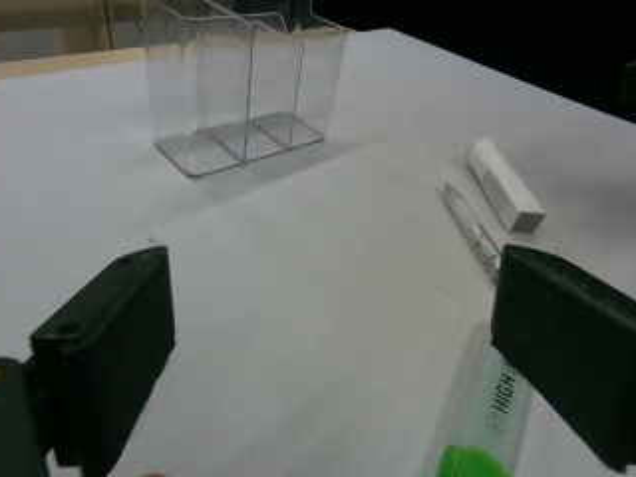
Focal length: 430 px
In this image, is point (412,295) over 37 cm away from the camera? Answer: no
How far is point (207,243) from where the picture was taken (centimetres)? Answer: 24.2 cm
i need the depth for point (297,132)
Answer in centimetres. Answer: 32.9 cm
Estimate depth: point (32,207). Answer in centimetres. Answer: 24.0 cm
What's the depth of point (579,289) in this frame (centimetres)? Answer: 7.7 cm
Say the depth of point (72,158). Answer in centimetres. Answer: 28.3 cm
Tell me how far it is between point (297,132) and point (579,289). Answer in centimetres. Answer: 27.4 cm
